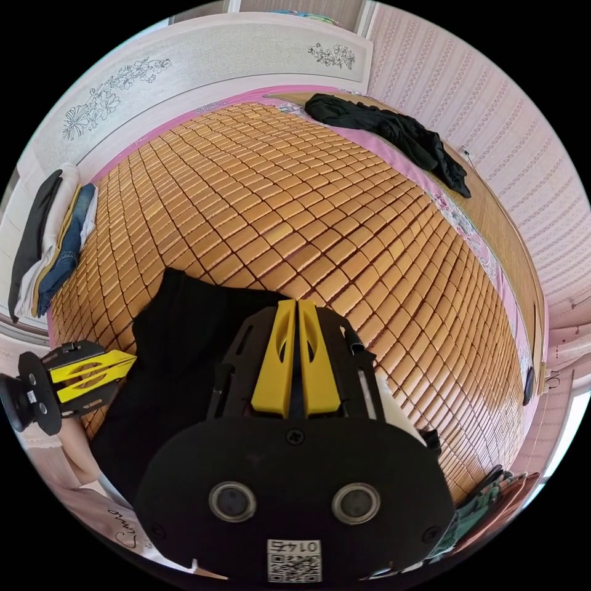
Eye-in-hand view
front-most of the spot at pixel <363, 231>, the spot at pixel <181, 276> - The spot at pixel <181, 276>
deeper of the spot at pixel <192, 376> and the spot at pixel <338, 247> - The spot at pixel <338, 247>
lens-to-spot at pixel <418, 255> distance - 27.0 centimetres
